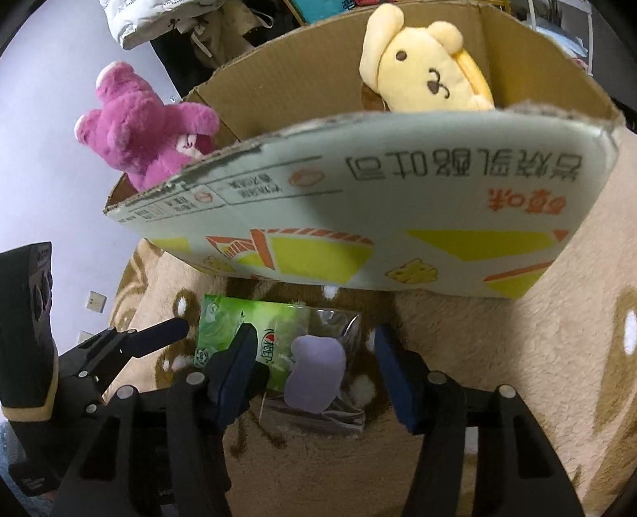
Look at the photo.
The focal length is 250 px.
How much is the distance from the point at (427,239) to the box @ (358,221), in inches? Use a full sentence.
The estimated distance from the box @ (358,221) to the point at (427,239) is 0.9 in.

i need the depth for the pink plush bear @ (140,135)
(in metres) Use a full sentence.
The distance from the camera to the pink plush bear @ (140,135) is 0.101 m.

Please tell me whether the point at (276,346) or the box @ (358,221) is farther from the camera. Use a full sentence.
Between the box @ (358,221) and the point at (276,346), the one that lies farther from the camera is the point at (276,346).

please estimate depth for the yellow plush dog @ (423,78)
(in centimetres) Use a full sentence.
From the lens, the yellow plush dog @ (423,78) is about 10.0 cm away.

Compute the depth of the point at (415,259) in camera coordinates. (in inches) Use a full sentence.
From the lens, the point at (415,259) is about 3.6 in away.

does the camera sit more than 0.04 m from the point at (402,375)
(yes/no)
yes

